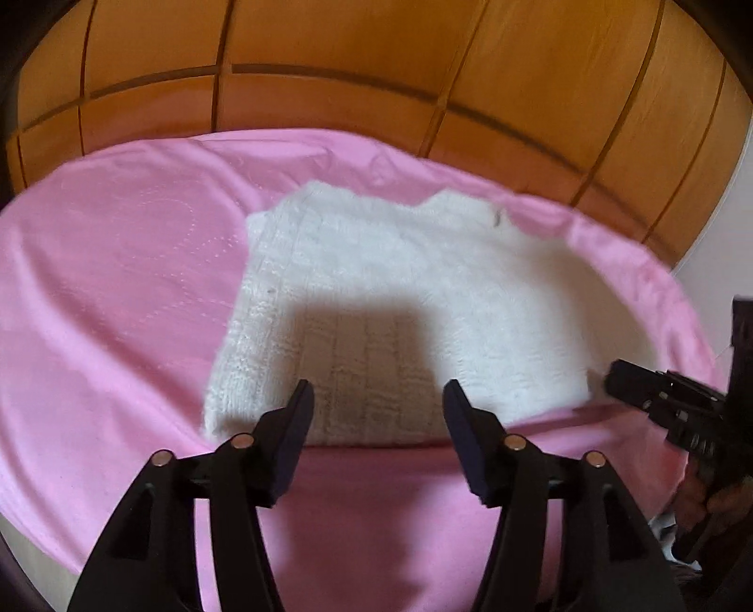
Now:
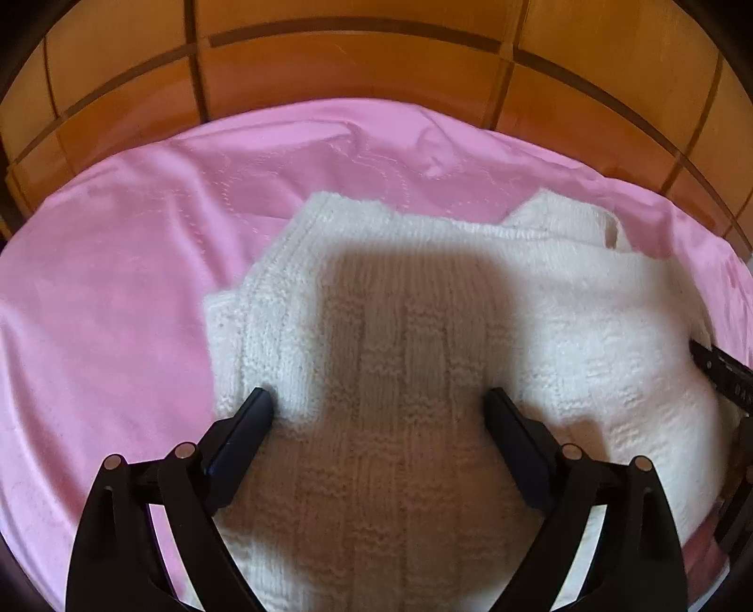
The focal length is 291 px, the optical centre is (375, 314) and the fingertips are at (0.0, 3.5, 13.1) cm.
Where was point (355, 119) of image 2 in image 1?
[330, 145]
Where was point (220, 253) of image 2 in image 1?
[250, 206]
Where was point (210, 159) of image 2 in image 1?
[229, 157]
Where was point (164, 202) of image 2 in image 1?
[201, 178]
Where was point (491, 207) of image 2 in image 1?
[411, 199]
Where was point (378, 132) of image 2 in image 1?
[344, 156]
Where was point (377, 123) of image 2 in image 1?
[345, 149]
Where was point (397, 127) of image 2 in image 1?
[358, 153]
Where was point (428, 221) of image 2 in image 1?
[375, 200]
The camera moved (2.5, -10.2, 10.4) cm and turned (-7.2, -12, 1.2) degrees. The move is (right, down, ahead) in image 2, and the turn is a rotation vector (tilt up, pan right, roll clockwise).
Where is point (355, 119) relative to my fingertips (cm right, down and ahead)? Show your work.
Same point in image 1: (330, 145)
Lens distortion: too large to triangulate
Estimated depth ≈ 24.3 cm
Right of the camera ≈ -2.0 cm
Down from the camera ≈ -19.5 cm
Offset = (right, down, depth) − fingertips = (-2.0, -19.5, 24.3) − (0.0, 3.5, 13.1) = (-2.0, -23.0, 11.2) cm
Between the fingers? no
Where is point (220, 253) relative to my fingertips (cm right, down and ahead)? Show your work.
Same point in image 1: (250, 206)
Lens distortion: large, but it has little effect on this depth
Without the rotation = (250, 206) rotated by (7.2, 12, -1.2) degrees = (310, 173)
Disparity in x = 310 − 220 = 90 px
Pixels from centre = 310 − 375 = -65 px
Depth = (focal length × move right − pixels from centre × move ahead) ÷ disparity = (291 × 2.5 − (-65) × 10.4) ÷ 90 = (727.5 − (-676)) ÷ 90 = 1403.5 ÷ 90 = 15.6 cm
Right of the camera ≈ -9.4 cm
Down from the camera ≈ -3.7 cm
Offset = (right, down, depth) − fingertips = (-9.4, -3.7, 15.6) − (0.0, 3.5, 13.1) = (-9.4, -7.2, 2.5) cm
Between the fingers? no
